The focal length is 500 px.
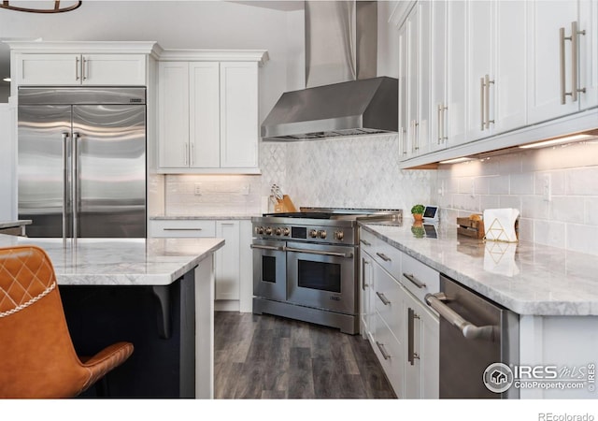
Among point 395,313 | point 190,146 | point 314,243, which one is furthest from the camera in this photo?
point 190,146

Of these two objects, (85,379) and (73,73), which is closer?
(85,379)

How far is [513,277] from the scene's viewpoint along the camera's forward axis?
1.37 meters

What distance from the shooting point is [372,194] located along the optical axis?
15.5 ft

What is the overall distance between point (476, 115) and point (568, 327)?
1260 mm

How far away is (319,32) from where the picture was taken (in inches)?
179

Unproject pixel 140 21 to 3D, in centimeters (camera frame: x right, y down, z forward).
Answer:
(-167, -200, 525)

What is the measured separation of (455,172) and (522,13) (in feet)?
6.06

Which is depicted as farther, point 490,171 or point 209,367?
point 490,171

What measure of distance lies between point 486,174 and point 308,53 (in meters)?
2.39

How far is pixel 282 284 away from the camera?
4.38m

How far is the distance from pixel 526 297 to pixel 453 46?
1.69 meters

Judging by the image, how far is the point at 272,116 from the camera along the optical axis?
4621 mm

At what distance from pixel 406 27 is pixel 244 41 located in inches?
89.9

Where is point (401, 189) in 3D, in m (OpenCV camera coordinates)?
(0.93, -0.19, 4.53)

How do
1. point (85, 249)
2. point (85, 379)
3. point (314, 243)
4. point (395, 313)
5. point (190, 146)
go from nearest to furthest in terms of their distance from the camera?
1. point (85, 379)
2. point (85, 249)
3. point (395, 313)
4. point (314, 243)
5. point (190, 146)

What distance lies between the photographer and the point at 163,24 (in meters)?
5.25

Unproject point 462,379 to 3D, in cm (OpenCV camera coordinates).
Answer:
(48, 49, 146)

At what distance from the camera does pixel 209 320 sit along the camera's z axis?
7.64ft

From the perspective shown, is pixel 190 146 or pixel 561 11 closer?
pixel 561 11

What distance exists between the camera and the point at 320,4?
456 centimetres

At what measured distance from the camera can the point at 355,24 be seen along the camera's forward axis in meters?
4.47

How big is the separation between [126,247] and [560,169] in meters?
1.86
